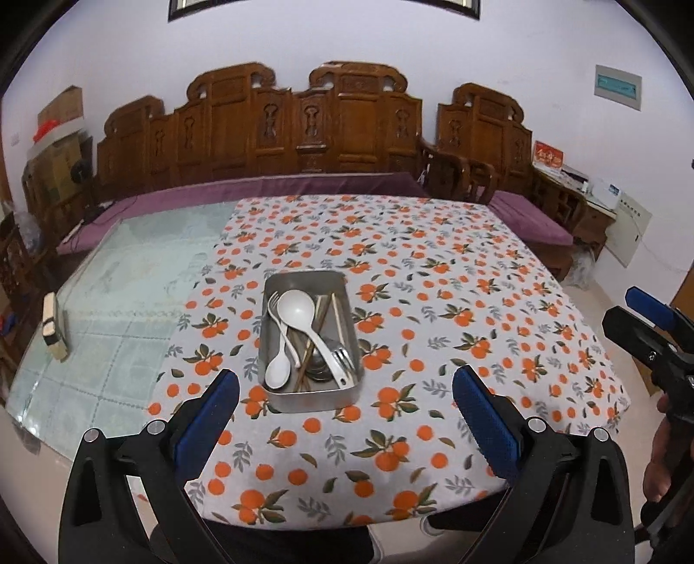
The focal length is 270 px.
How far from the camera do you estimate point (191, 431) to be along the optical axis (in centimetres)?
6.8

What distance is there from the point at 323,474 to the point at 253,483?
8.2 cm

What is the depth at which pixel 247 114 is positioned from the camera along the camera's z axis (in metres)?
1.12

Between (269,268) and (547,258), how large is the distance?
1.29 metres

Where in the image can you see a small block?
(54,321)

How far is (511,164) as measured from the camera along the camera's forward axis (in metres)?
1.31

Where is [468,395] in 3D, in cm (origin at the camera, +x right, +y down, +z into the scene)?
(5.0, 4.2, 9.7)

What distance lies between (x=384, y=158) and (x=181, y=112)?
1.23 meters

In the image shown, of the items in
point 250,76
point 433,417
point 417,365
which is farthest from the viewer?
point 250,76

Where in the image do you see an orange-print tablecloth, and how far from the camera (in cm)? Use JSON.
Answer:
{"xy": [433, 269], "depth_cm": 53.2}

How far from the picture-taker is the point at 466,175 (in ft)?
2.75

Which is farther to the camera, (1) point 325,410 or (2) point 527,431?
(1) point 325,410

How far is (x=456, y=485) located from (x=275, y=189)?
1231 millimetres

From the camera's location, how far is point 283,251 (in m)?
0.55

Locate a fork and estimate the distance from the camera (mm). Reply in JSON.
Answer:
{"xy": [342, 360], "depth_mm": 345}

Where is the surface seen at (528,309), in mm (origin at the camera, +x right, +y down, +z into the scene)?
(375, 29, 455)

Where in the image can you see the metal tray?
(310,392)

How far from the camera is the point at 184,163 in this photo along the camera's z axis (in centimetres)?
119.3

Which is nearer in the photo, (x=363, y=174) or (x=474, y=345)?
(x=474, y=345)

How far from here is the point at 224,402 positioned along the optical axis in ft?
0.32

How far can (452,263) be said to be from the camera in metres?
0.55
